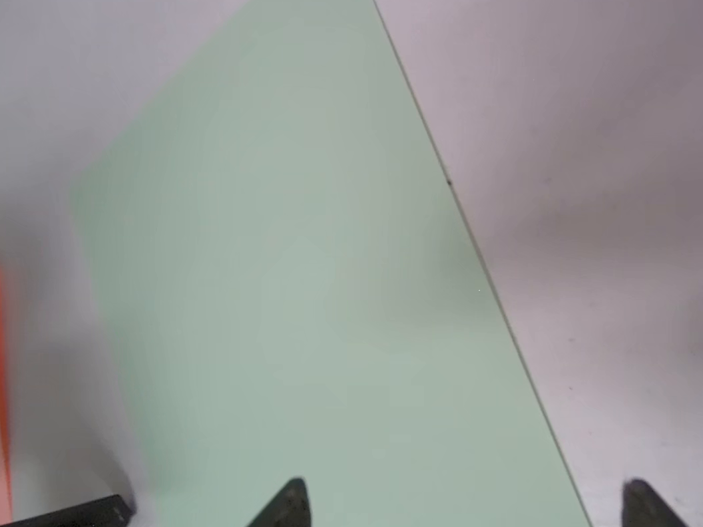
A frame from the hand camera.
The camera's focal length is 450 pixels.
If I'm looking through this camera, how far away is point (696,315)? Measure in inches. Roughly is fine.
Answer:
4
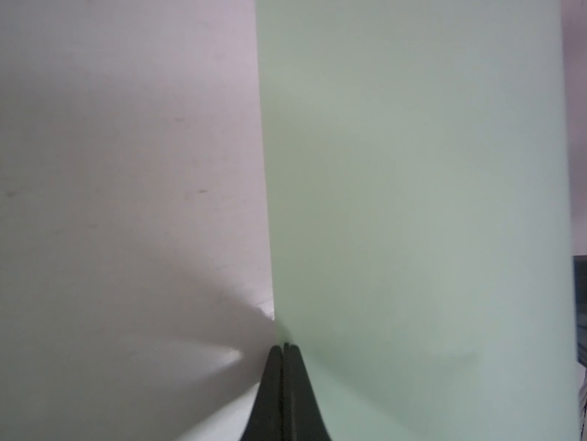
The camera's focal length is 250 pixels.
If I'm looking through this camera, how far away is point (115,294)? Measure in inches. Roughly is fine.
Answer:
3
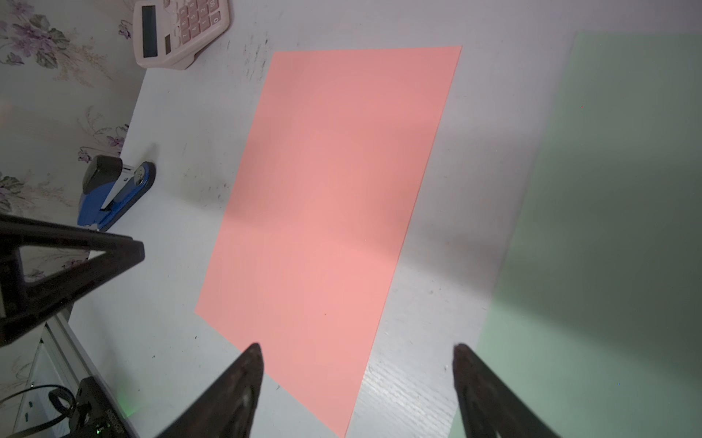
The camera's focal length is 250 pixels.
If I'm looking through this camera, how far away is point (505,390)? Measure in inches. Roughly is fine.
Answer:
3
